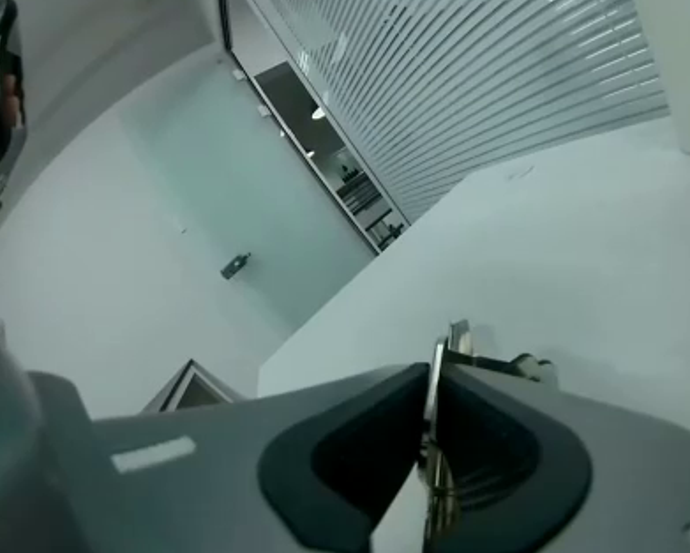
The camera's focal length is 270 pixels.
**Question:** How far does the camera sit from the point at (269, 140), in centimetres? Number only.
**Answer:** 179.5

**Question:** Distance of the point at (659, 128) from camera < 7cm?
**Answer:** Nope

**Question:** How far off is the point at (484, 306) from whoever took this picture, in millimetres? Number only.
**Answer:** 208

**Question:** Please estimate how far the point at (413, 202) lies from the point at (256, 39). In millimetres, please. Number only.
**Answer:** 1871

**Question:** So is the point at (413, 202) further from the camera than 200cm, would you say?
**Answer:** Nope

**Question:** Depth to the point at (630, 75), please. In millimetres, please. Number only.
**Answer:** 160

